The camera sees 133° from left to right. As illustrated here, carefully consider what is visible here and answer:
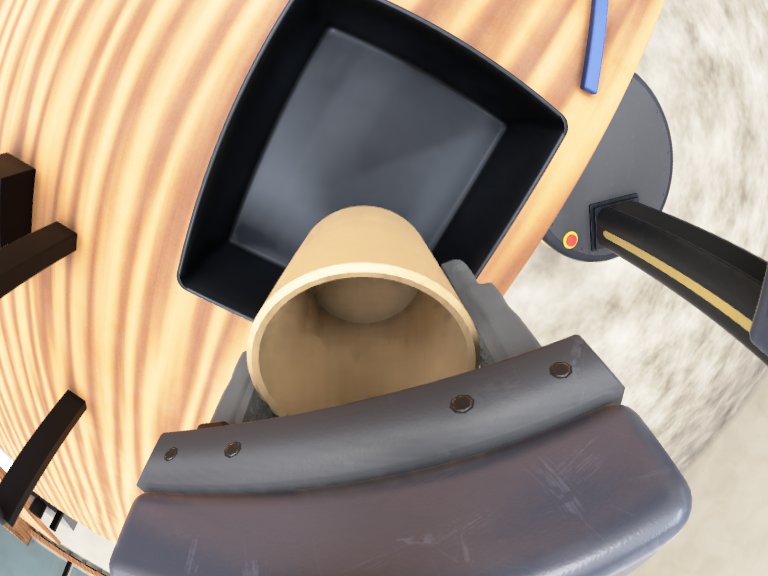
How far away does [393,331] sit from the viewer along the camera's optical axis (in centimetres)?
17.8

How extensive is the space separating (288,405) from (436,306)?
0.08 m

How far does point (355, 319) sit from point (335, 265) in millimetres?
107

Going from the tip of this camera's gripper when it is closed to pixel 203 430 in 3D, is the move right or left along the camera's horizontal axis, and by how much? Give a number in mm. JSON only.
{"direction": "left", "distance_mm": 38}

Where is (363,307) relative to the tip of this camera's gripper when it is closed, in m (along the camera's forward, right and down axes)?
(0.032, -0.004, 0.003)

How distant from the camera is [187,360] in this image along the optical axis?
0.28m

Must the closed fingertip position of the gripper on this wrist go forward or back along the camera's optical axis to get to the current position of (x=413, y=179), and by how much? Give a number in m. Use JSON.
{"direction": "forward", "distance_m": 0.066}

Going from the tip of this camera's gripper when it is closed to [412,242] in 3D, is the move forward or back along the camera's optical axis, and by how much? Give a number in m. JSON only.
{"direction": "back", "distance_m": 0.034}

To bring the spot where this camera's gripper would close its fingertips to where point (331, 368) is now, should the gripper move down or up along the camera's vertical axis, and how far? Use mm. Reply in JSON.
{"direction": "down", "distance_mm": 29}

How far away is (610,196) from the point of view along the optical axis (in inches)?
28.63

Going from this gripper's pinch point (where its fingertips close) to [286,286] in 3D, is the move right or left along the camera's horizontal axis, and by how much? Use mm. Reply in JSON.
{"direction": "left", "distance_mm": 19}

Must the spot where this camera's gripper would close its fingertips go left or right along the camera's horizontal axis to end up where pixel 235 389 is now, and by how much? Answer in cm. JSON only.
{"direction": "left", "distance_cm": 4.4}

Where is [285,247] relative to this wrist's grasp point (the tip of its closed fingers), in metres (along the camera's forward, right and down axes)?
(0.082, -0.065, -0.038)

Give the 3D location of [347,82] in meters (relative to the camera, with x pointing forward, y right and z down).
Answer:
(0.190, -0.024, -0.136)

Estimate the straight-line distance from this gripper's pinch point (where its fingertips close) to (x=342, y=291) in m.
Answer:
0.03

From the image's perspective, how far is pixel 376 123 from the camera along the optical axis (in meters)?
0.20

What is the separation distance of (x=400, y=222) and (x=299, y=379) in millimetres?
81

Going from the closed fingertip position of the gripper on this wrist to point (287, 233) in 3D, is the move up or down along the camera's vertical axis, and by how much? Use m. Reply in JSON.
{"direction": "up", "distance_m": 0.048}

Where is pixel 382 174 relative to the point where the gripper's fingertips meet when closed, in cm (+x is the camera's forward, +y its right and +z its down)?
(6.4, 0.7, -8.6)

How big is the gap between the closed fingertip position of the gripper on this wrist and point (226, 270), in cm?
10.7
